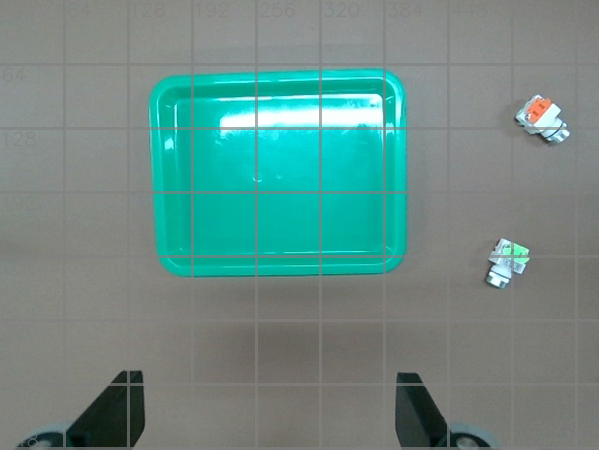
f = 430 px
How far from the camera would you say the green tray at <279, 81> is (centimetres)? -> 54.8 cm
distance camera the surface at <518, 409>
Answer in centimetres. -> 60.5 cm
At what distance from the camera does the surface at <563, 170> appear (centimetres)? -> 57.1 cm
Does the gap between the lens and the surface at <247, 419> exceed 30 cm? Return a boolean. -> true
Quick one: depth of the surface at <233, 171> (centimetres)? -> 58.5 cm
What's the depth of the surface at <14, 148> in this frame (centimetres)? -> 59.3 cm
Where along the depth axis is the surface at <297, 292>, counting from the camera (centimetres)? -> 59.9 cm
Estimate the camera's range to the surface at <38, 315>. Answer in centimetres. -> 61.6 cm
